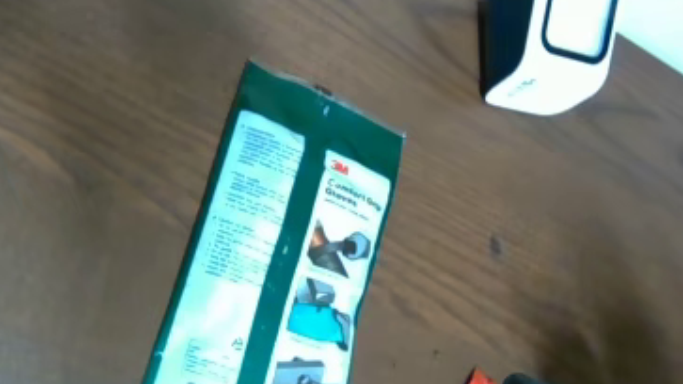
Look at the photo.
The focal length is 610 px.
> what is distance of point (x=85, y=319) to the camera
13.7 inches
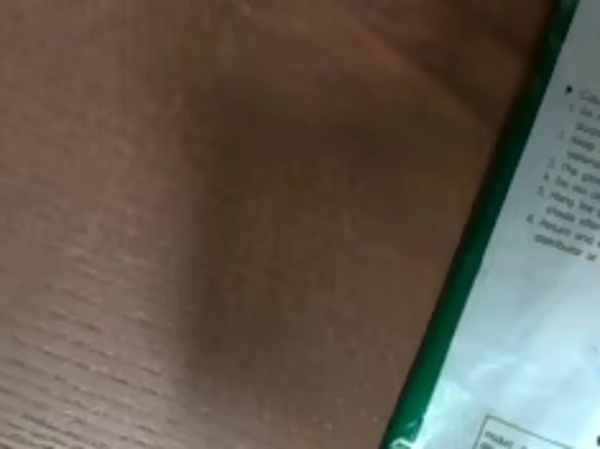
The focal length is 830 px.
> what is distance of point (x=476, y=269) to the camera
7.5 inches
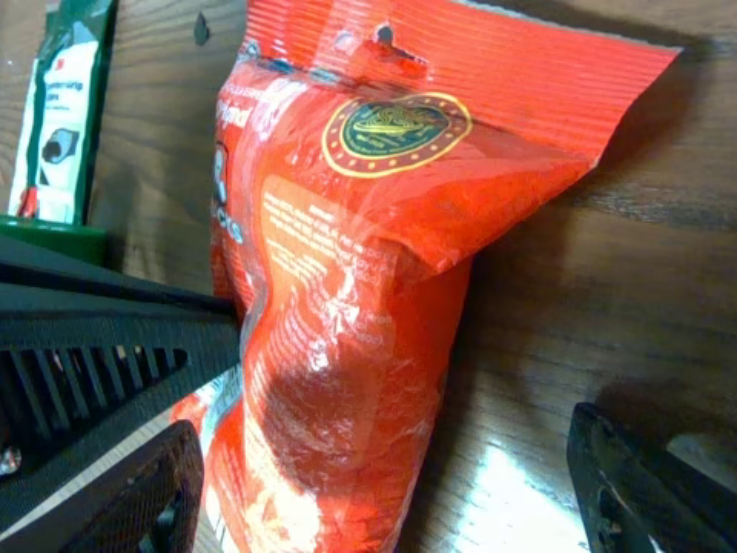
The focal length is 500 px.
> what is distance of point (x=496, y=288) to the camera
4.4 inches
